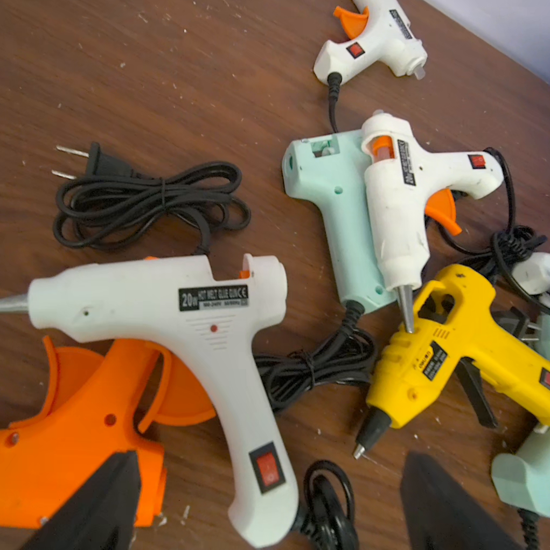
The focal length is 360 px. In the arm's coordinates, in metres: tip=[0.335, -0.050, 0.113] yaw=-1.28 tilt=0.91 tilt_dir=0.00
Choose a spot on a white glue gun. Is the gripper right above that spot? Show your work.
White glue gun: at (161, 301)
Spot straight below the gripper: (195, 437)
Error right in the image ≈ -0.026 m
Error up in the image ≈ 0.049 m
Image right, in the arm's axes = (cos(yaw), sin(yaw)) = (cos(-1.28), sin(-1.28)) = (0.287, -0.958)
Image up, in the arm's axes = (-sin(yaw), cos(yaw)) = (0.958, 0.287)
Move = error right × image right + error up × image up = -0.026 × (0.287, -0.958) + 0.049 × (0.958, 0.287) = (0.039, 0.039) m
New position = tip + move = (0.335, -0.050) + (0.039, 0.039) = (0.374, -0.011) m
Distance to move = √(0.039² + 0.039²) = 0.055 m
Lined up (within 0.02 m)? 0.055 ≥ 0.02, so no
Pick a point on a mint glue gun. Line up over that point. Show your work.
Mint glue gun: at (534, 474)
Spot straight below the gripper: (195, 437)
Error right in the image ≈ 0.193 m
Error up in the image ≈ -0.022 m
Image right, in the arm's axes = (cos(yaw), sin(yaw)) = (cos(-1.28), sin(-1.28)) = (0.287, -0.958)
Image up, in the arm's axes = (-sin(yaw), cos(yaw)) = (0.958, 0.287)
Move = error right × image right + error up × image up = 0.193 × (0.287, -0.958) + (-0.022) × (0.958, 0.287) = (0.034, -0.191) m
New position = tip + move = (0.335, -0.050) + (0.034, -0.191) = (0.369, -0.241) m
Distance to move = √(0.034² + (-0.191)²) = 0.194 m
Lined up to begin with (within 0.02 m)? 0.194 ≥ 0.02, so no
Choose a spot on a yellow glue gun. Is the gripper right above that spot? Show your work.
Yellow glue gun: at (459, 342)
Spot straight below the gripper: (195, 437)
Error right in the image ≈ 0.146 m
Error up in the image ≈ 0.045 m
Image right, in the arm's axes = (cos(yaw), sin(yaw)) = (cos(-1.28), sin(-1.28)) = (0.287, -0.958)
Image up, in the arm's axes = (-sin(yaw), cos(yaw)) = (0.958, 0.287)
Move = error right × image right + error up × image up = 0.146 × (0.287, -0.958) + 0.045 × (0.958, 0.287) = (0.085, -0.127) m
New position = tip + move = (0.335, -0.050) + (0.085, -0.127) = (0.420, -0.177) m
Distance to move = √(0.085² + (-0.127)²) = 0.153 m
Lined up (within 0.02 m)? 0.153 ≥ 0.02, so no
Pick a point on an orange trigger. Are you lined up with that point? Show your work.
Orange trigger: at (441, 207)
Spot straight below the gripper: (195, 437)
Error right in the image ≈ 0.144 m
Error up in the image ≈ 0.124 m
Image right, in the arm's axes = (cos(yaw), sin(yaw)) = (cos(-1.28), sin(-1.28)) = (0.287, -0.958)
Image up, in the arm's axes = (-sin(yaw), cos(yaw)) = (0.958, 0.287)
Move = error right × image right + error up × image up = 0.144 × (0.287, -0.958) + 0.124 × (0.958, 0.287) = (0.160, -0.102) m
New position = tip + move = (0.335, -0.050) + (0.160, -0.102) = (0.495, -0.152) m
Distance to move = √(0.160² + (-0.102)²) = 0.190 m
Lined up (within 0.02 m)? 0.190 ≥ 0.02, so no
